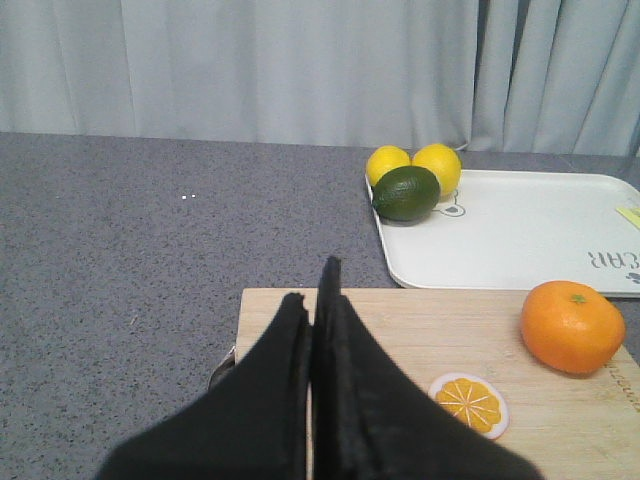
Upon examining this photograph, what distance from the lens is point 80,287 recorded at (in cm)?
46.3

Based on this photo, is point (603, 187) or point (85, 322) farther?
point (603, 187)

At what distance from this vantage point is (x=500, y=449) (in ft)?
0.202

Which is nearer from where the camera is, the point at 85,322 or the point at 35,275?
the point at 85,322

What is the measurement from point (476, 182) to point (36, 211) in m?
0.564

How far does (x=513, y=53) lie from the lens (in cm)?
73.8

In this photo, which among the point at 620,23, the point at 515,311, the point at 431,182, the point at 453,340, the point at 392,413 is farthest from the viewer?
the point at 620,23

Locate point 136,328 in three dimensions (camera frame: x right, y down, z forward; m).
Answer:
(-0.158, 0.095, 0.424)

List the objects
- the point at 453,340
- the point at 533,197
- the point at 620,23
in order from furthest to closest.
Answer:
the point at 620,23 → the point at 533,197 → the point at 453,340

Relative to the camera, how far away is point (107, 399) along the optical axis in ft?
1.192

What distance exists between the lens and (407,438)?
63 millimetres

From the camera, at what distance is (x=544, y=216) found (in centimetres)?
62.6

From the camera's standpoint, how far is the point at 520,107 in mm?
775

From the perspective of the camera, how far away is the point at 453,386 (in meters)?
0.373

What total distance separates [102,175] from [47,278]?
21.2cm

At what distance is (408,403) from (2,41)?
30.71 inches

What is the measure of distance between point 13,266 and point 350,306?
0.481 m

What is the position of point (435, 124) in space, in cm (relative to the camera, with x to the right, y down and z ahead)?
(18.3, -14.9, 78.2)

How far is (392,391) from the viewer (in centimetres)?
7.7

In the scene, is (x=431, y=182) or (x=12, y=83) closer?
(x=431, y=182)

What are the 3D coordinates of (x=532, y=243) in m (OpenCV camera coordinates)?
(0.245, 0.030, 0.571)

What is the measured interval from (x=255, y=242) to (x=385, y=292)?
0.162 meters

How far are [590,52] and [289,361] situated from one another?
81.0 cm
